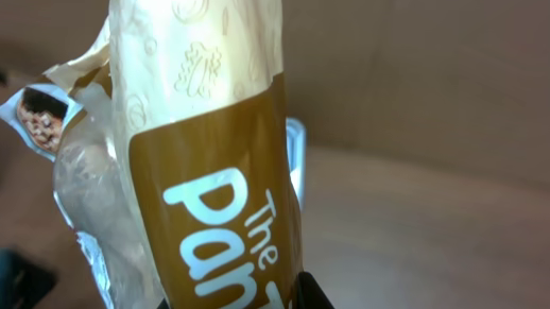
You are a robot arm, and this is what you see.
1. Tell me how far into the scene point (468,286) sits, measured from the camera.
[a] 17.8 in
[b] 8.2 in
a
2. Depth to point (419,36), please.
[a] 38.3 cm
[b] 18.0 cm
a
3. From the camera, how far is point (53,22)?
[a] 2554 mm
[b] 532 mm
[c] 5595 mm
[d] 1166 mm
b
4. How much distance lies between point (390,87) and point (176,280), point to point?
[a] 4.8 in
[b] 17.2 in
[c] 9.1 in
b
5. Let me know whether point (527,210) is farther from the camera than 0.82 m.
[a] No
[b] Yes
a
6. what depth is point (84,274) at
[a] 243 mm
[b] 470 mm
b
